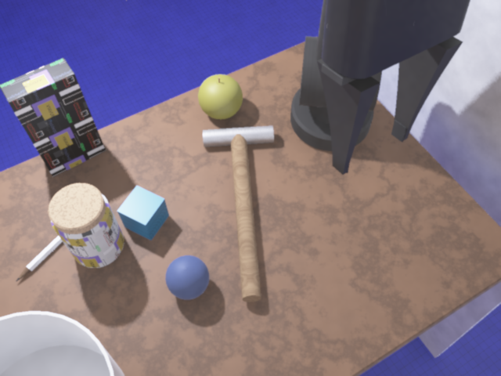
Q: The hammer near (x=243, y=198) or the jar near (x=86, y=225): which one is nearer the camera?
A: The jar
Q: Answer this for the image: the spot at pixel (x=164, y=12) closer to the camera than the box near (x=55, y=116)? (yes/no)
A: No
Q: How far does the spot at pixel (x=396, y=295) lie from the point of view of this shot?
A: 0.68 metres
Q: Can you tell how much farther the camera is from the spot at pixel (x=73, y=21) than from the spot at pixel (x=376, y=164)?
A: 1.13 metres
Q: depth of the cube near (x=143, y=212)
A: 0.70 metres
